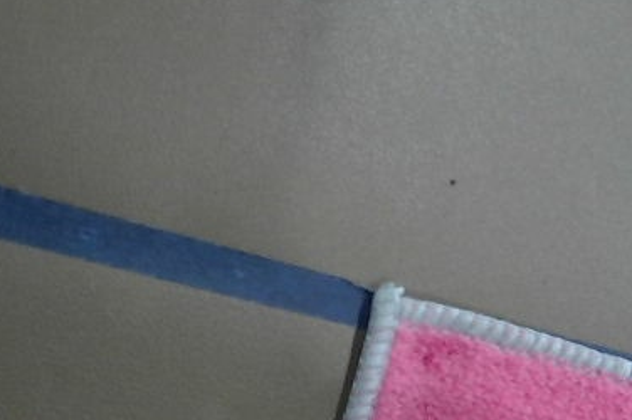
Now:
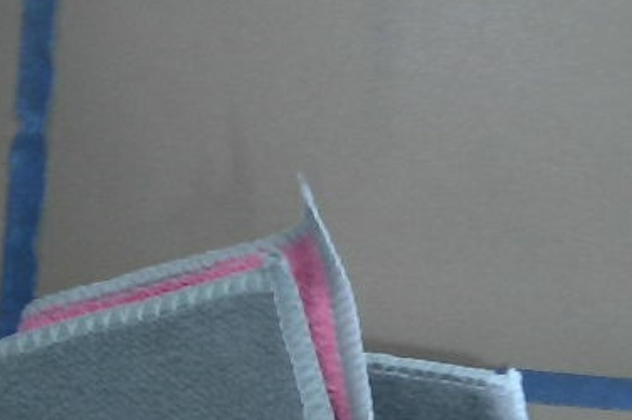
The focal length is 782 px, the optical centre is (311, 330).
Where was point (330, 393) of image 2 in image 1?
out of view
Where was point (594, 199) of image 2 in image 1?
out of view
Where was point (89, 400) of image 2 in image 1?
out of view
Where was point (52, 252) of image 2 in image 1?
out of view
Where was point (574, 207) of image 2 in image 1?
out of view
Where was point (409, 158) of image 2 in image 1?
out of view
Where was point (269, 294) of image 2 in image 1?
out of view
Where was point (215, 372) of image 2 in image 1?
out of view
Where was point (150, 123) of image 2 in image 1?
out of view
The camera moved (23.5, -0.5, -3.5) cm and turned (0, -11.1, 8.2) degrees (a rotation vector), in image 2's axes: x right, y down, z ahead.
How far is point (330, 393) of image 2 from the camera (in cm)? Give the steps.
In image 1: out of view, so can't triangulate
Estimated depth ≈ 19.3 cm
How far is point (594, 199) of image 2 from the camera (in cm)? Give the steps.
In image 1: out of view, so can't triangulate
Estimated depth ≈ 24.1 cm
